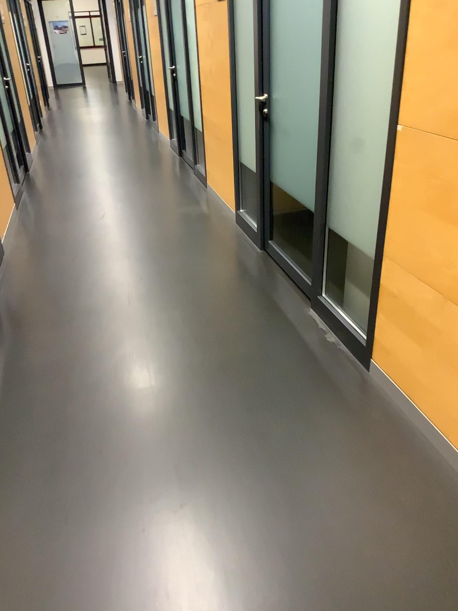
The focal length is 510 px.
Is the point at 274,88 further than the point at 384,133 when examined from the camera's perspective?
Yes

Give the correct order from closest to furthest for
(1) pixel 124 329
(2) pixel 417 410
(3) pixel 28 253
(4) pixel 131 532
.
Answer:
(4) pixel 131 532, (2) pixel 417 410, (1) pixel 124 329, (3) pixel 28 253

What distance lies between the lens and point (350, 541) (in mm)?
1552

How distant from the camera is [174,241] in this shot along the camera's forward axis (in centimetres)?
381

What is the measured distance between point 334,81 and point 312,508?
176cm

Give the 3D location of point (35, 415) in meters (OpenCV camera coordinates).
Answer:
(-0.81, 0.49, 2.13)

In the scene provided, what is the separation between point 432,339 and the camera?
5.90 feet

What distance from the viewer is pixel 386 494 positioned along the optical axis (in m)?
1.70

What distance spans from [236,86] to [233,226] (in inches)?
40.7

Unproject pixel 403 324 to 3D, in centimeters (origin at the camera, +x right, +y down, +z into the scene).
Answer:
(68, 10, 196)

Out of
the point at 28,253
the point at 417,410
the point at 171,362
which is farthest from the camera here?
the point at 28,253

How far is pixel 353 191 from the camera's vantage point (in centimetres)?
221

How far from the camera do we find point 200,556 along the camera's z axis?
60.1 inches

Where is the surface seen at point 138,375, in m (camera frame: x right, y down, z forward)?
(-0.42, 0.35, 2.36)

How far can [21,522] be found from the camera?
1670mm

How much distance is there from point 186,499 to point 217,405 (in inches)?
19.4

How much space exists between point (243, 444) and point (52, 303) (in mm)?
1644

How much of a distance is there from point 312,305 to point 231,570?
1.62 m

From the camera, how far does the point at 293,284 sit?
308cm

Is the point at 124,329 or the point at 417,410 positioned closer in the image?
the point at 417,410

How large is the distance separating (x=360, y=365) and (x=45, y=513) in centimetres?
143

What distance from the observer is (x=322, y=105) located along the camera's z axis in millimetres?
2332

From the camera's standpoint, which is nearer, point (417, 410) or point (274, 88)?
point (417, 410)
